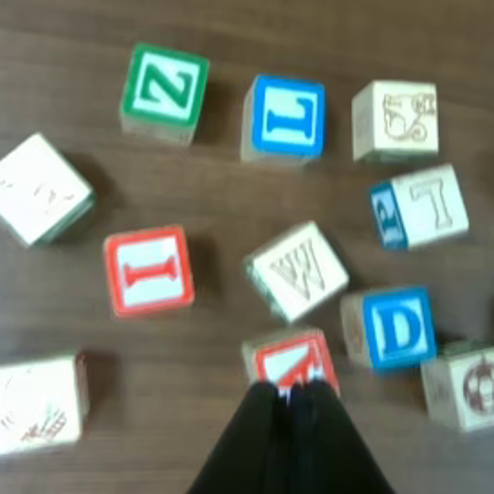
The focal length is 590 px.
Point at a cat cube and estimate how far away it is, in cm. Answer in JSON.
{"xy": [35, 192], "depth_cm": 21.8}
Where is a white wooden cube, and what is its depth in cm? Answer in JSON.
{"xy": [296, 271], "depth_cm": 23.7}
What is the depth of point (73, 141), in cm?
25.1
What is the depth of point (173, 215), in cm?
25.8
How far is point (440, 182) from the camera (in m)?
0.254
